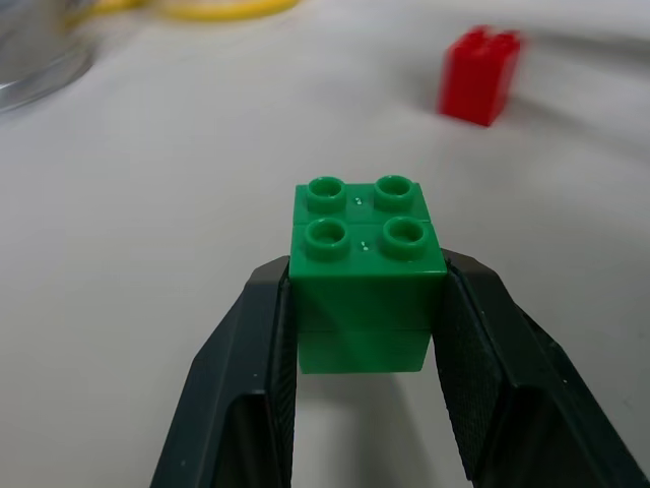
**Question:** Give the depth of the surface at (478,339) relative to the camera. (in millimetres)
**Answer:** ~65 millimetres

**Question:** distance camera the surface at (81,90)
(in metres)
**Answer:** ~0.272 metres

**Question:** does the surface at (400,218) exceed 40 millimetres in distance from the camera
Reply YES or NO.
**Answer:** YES

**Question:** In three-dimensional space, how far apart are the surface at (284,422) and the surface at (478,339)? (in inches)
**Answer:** ~1.4 inches

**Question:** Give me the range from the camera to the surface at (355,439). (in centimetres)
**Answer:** ~10.2 centimetres

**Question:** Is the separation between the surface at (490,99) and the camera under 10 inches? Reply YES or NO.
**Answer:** YES

